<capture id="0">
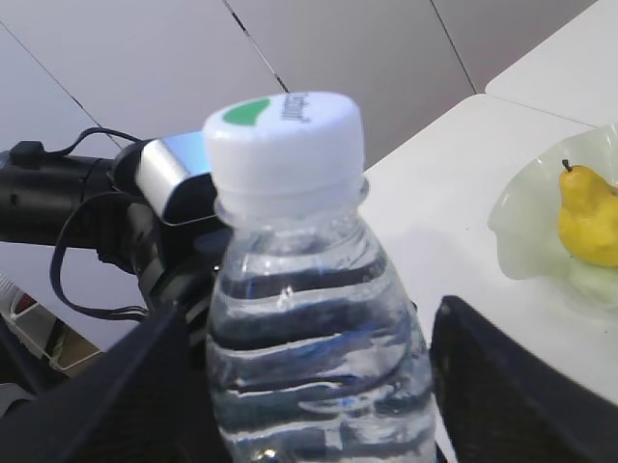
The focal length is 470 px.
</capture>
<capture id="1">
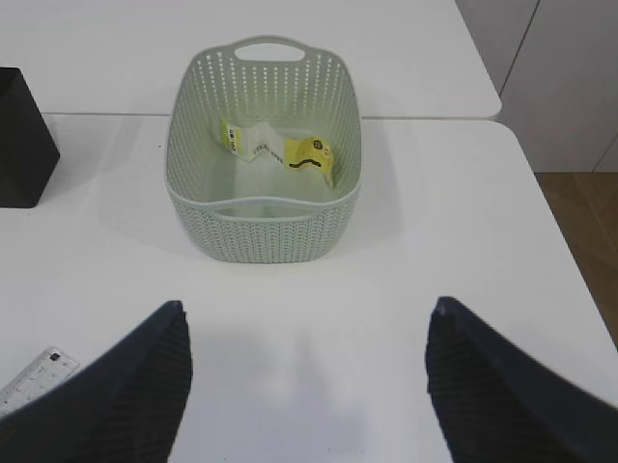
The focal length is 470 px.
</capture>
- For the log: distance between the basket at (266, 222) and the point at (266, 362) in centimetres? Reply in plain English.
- distance from the basket at (266, 222) to the point at (266, 362) is roughly 11 centimeters
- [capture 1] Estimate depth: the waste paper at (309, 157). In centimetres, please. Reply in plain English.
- The waste paper at (309, 157) has a depth from the camera of 48 centimeters.
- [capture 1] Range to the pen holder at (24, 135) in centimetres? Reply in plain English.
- The pen holder at (24, 135) lies at roughly 42 centimeters from the camera.
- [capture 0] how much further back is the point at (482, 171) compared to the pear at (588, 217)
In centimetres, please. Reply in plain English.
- Seen from the camera, the point at (482, 171) lies further off than the pear at (588, 217) by about 24 centimeters.
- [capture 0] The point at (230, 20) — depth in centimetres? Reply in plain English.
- The point at (230, 20) has a depth from the camera of 104 centimeters.
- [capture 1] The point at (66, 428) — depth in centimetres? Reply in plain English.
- The range from the camera to the point at (66, 428) is 7 centimeters.
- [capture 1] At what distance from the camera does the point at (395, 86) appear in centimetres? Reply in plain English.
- The range from the camera to the point at (395, 86) is 58 centimeters.
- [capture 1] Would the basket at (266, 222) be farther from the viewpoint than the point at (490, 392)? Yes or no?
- yes
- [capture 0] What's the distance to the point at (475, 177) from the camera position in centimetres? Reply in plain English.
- The distance between the lens and the point at (475, 177) is 64 centimeters.
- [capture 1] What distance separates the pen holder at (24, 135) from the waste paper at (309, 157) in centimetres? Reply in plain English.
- The segment joining the pen holder at (24, 135) and the waste paper at (309, 157) has a length of 26 centimeters.
